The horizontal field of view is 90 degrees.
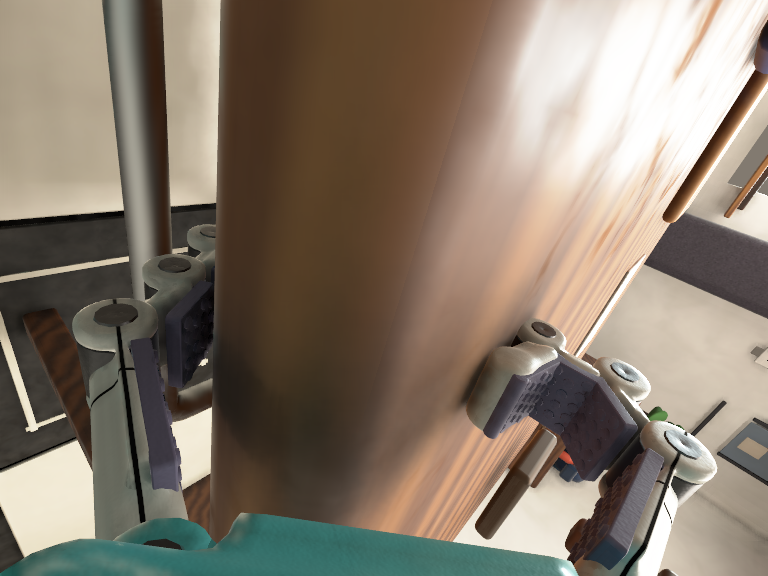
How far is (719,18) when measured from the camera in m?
0.106

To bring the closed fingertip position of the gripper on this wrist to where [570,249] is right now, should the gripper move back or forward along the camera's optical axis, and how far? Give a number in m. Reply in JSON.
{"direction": "back", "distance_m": 0.034}

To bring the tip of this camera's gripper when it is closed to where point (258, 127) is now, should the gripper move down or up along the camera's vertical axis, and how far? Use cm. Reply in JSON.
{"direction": "up", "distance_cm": 1.9}

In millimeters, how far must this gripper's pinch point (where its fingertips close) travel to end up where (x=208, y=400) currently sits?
143

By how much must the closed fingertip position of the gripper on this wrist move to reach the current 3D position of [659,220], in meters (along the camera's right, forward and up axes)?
(0.255, 0.207, 0.059)

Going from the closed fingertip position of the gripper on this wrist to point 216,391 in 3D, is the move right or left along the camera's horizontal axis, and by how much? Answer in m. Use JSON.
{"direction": "left", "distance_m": 0.040}

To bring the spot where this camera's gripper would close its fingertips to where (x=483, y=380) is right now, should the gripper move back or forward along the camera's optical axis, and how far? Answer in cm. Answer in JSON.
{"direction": "back", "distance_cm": 4.4}

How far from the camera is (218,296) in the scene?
7.8 centimetres

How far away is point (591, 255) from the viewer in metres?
0.153

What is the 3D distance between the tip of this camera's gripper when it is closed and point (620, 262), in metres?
0.208

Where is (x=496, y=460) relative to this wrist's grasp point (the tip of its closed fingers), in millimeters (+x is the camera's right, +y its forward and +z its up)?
(109, 223, -171)

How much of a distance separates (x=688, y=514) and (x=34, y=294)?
462.6 cm

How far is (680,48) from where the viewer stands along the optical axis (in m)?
0.091

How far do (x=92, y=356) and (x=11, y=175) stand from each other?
750mm

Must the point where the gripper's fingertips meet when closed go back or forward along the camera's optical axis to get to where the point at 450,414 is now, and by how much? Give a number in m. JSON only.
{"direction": "back", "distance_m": 0.041}

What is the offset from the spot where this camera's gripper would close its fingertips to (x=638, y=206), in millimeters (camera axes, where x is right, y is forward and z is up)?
(123, 36, 36)

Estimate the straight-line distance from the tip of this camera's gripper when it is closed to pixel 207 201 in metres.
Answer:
0.816

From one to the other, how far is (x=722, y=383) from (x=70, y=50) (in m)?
4.396

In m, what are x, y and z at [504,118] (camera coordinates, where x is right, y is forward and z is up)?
(0.014, 0.046, 0.020)

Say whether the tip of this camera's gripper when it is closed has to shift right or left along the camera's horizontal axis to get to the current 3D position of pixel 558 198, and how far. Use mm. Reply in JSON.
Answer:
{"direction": "right", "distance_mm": 36}
